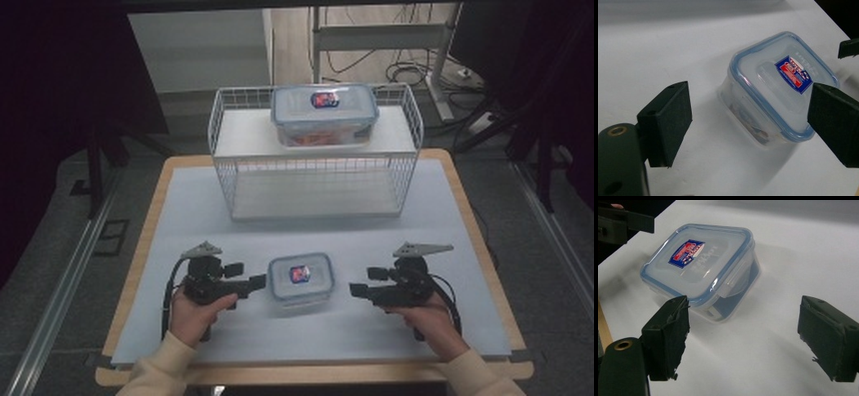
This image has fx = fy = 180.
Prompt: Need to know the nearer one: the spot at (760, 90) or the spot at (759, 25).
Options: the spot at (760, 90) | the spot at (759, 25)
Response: the spot at (760, 90)

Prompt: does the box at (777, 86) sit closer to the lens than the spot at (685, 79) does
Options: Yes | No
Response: Yes

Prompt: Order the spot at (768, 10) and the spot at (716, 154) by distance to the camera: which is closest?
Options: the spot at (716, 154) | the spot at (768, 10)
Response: the spot at (716, 154)

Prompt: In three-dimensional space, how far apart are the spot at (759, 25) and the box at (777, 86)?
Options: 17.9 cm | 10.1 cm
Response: 17.9 cm

